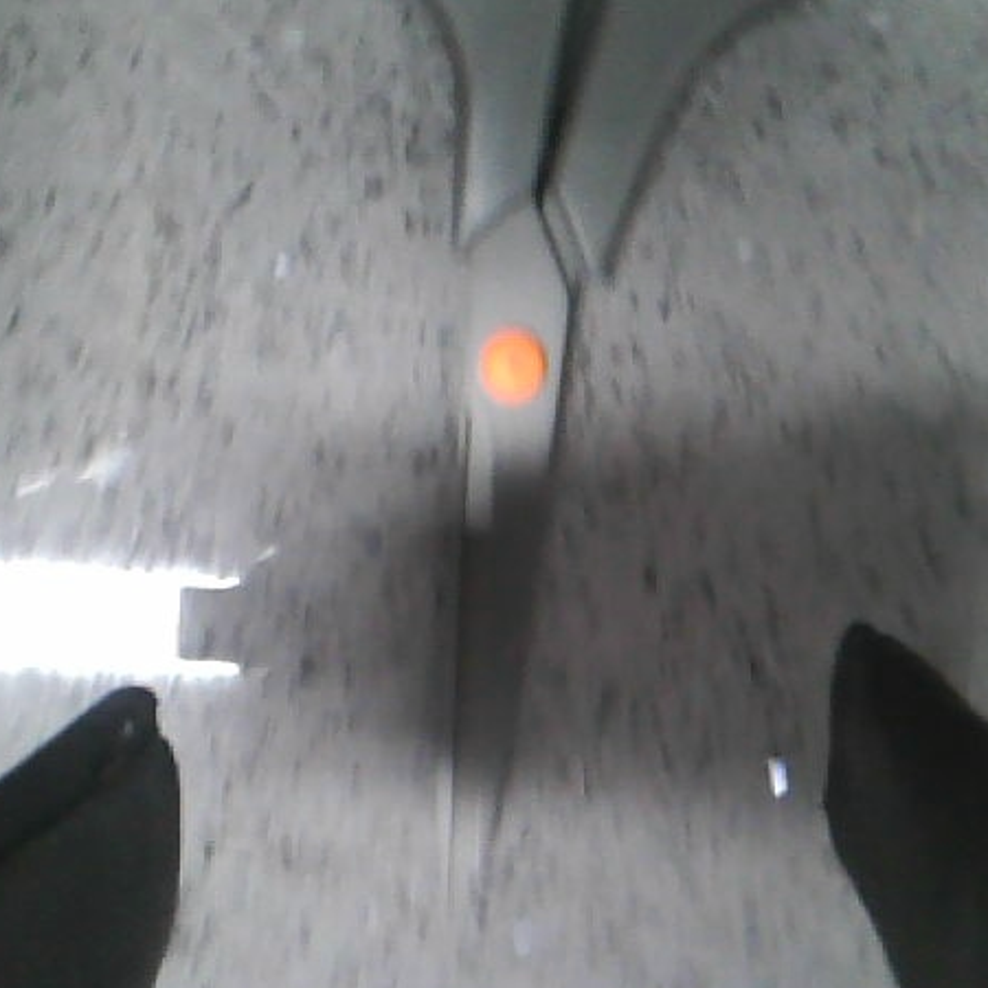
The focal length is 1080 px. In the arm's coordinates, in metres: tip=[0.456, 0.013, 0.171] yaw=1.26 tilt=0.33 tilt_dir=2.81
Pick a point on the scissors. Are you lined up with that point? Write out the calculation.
Scissors: at (576, 53)
Where the gripper would land: (511, 659)
Error right in the image ≈ 0.012 m
Error up in the image ≈ 0.091 m
Image right, in the arm's axes = (cos(yaw), sin(yaw)) = (cos(1.26), sin(1.26)) = (0.306, 0.952)
Image up, in the arm's axes = (-sin(yaw), cos(yaw)) = (-0.952, 0.306)
Move = error right × image right + error up × image up = 0.012 × (0.306, 0.952) + 0.091 × (-0.952, 0.306) = (-0.083, 0.039) m
New position = tip + move = (0.456, 0.013) + (-0.083, 0.039) = (0.373, 0.052) m
Length of the move = √((-0.083)² + 0.039²) = 0.092 m
Lined up (within 0.02 m)? 0.092 ≥ 0.02, so no
